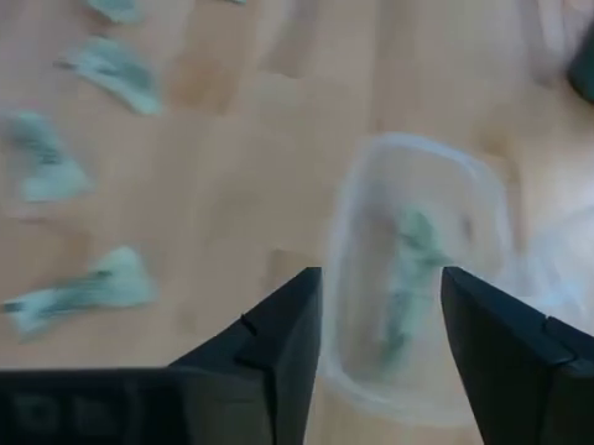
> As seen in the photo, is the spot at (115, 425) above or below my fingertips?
Below
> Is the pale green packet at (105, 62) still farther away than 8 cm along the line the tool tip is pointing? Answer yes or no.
Yes
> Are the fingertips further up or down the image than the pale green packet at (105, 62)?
Down
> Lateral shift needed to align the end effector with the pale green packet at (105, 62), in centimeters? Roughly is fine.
16 cm to the left
